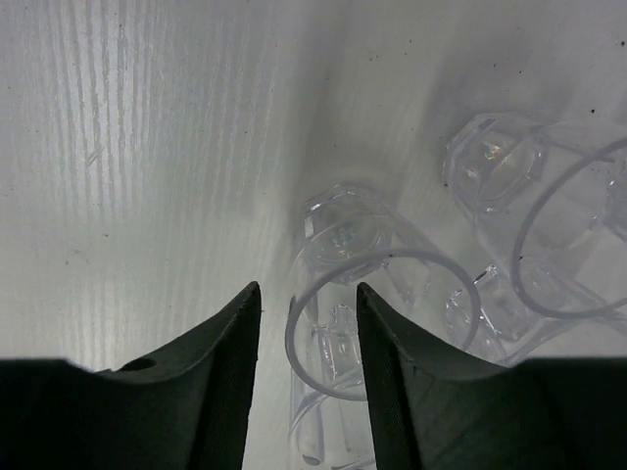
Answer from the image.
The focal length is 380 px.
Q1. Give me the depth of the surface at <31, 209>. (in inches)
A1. It's roughly 6.3 inches from the lens.

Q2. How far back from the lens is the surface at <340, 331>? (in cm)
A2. Roughly 20.6 centimetres from the viewpoint.

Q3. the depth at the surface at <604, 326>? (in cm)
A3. The camera is 24.4 centimetres from the surface at <604, 326>.

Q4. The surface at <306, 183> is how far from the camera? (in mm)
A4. The surface at <306, 183> sits about 169 millimetres away.

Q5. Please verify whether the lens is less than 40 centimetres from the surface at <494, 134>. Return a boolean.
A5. true

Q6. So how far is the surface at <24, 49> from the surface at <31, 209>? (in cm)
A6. I'd say 6.3 centimetres.

